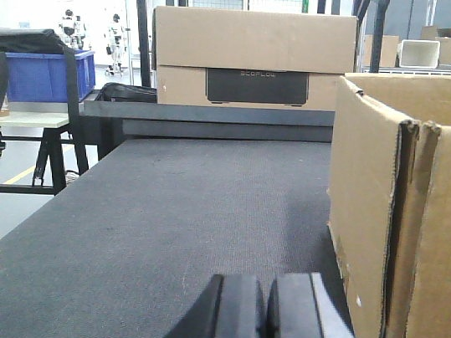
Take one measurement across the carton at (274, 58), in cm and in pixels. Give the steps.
True span ≈ 45.3 cm
Edge pixels: (156, 54), (353, 62)
Span in pixels = √((353 − 156)² + (62 − 54)²) = 197 px
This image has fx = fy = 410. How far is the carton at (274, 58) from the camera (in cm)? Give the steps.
Depth = focal length × true span ÷ span in pixels = 410 × 45.3 ÷ 197 = 94.3 cm
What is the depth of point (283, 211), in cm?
59.3
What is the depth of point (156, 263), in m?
0.45
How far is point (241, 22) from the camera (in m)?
0.92
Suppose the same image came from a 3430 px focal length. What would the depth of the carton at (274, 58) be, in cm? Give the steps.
Depth = focal length × true span ÷ span in pixels = 3430 × 45.3 ÷ 197 = 788.7 cm
